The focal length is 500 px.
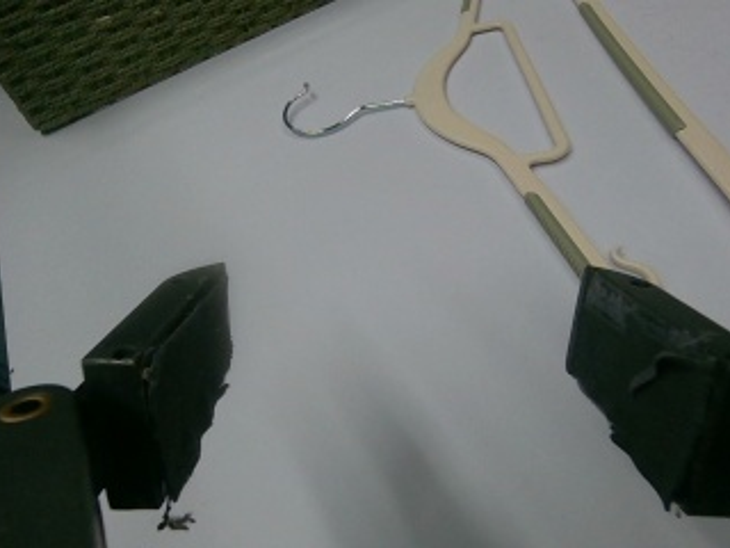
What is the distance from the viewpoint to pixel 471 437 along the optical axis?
16.5 cm

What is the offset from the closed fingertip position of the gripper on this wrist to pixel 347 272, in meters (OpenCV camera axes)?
(-0.013, -0.007, 0.111)

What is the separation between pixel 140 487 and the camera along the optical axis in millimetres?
70

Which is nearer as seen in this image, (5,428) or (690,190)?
(5,428)

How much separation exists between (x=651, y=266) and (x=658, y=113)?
0.323ft

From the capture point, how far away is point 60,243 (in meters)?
0.282

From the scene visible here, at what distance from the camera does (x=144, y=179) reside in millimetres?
307

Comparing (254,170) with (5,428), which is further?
(254,170)

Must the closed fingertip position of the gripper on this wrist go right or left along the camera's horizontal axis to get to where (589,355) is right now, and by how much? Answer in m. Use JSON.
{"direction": "right", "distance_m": 0.037}

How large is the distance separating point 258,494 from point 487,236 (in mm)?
139

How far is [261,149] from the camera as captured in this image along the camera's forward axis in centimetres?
30.2

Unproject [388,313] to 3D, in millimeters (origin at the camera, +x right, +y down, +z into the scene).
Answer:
(10, 16, 204)

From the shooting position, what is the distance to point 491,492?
15.3 centimetres

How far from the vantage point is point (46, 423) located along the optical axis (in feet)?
0.197

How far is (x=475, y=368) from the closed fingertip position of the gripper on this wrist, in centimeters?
8.1

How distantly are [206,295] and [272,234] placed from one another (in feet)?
0.548

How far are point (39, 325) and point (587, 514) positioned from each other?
0.820ft

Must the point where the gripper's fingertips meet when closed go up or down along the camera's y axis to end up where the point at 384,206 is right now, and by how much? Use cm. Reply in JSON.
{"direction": "up", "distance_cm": 4.0}

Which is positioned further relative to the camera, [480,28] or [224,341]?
[480,28]

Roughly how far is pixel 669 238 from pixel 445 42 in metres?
0.211

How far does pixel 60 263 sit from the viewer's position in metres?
0.269

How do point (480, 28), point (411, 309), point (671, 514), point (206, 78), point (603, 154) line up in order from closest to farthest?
point (671, 514), point (411, 309), point (603, 154), point (480, 28), point (206, 78)

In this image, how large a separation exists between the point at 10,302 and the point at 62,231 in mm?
52

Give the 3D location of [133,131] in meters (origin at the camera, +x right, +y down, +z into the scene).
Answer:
(-0.167, -0.103, 0.351)

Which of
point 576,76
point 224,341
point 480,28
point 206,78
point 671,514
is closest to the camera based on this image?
point 224,341

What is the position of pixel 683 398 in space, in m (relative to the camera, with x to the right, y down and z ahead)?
(0.045, 0.018, 0.072)

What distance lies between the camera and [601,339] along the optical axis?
0.300ft
